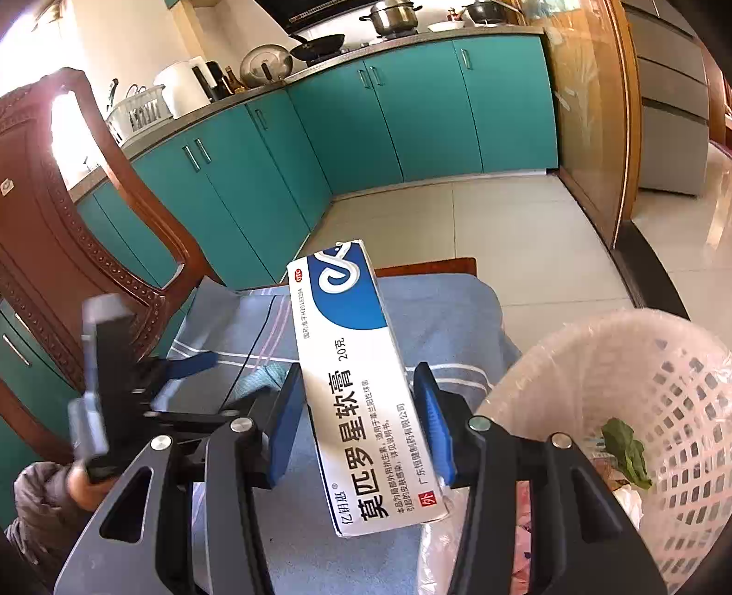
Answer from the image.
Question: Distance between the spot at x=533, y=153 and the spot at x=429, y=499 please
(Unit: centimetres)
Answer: about 154.3 cm

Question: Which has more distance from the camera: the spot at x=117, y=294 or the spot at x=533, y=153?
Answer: the spot at x=533, y=153

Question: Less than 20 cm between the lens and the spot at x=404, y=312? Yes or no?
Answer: no

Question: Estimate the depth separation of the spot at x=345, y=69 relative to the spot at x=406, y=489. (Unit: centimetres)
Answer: about 95.0 cm

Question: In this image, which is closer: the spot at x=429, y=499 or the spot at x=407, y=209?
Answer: the spot at x=429, y=499

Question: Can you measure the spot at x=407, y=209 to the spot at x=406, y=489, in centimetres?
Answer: about 132.7 cm

